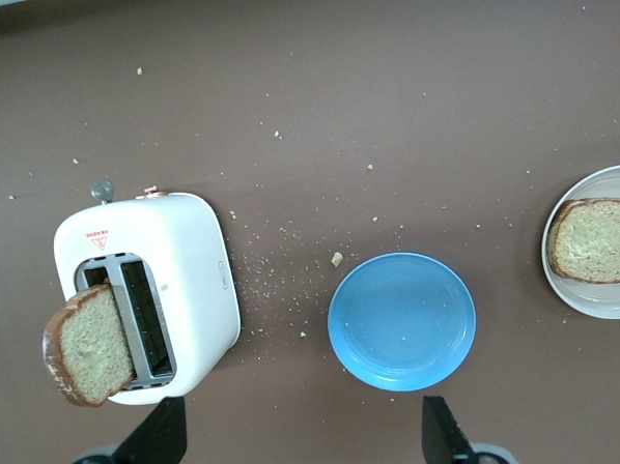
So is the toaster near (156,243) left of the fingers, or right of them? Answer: Left.
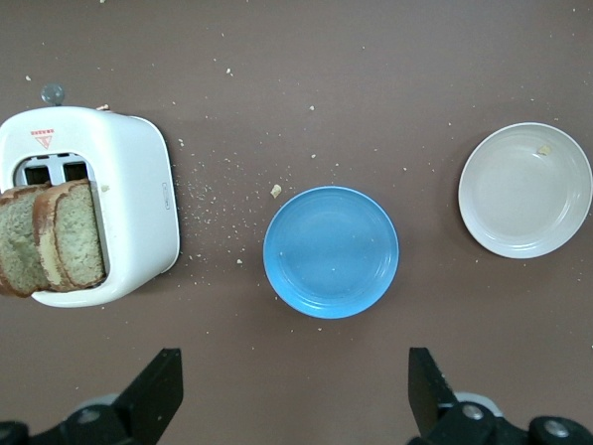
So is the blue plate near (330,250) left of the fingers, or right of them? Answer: Right.
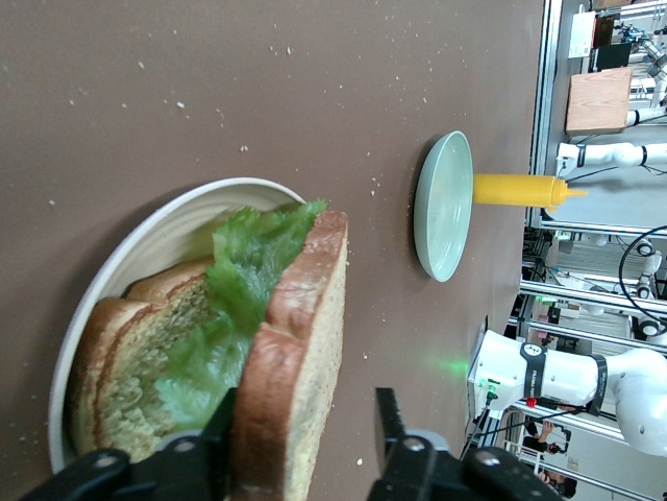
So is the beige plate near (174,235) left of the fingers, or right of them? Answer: Left.
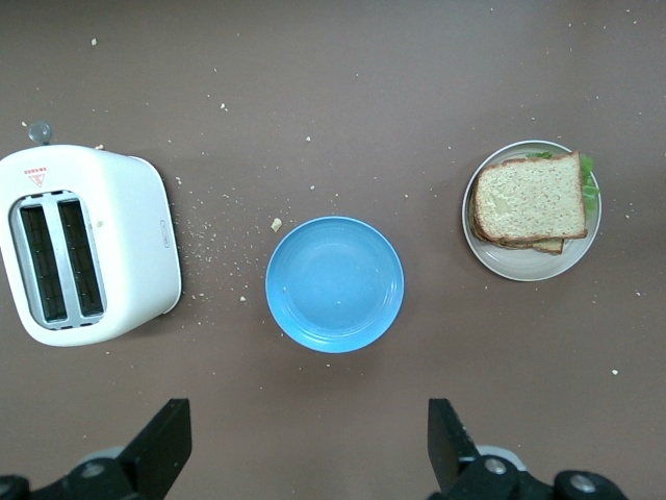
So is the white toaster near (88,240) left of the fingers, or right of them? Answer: Left.
